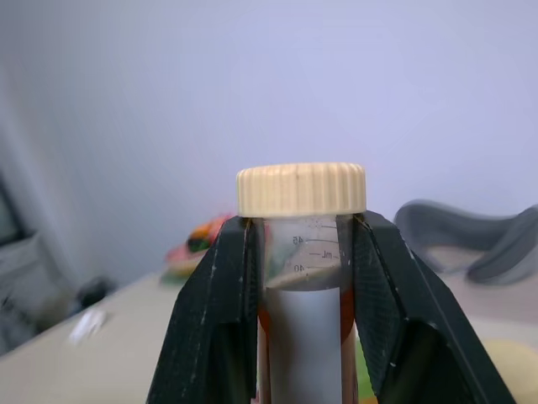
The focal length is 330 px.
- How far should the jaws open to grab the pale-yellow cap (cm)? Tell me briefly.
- I'd put it at 1.2 centimetres.
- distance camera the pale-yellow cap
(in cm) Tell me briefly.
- 7.7 centimetres or so.
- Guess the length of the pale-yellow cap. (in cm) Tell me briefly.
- About 3.3 centimetres.
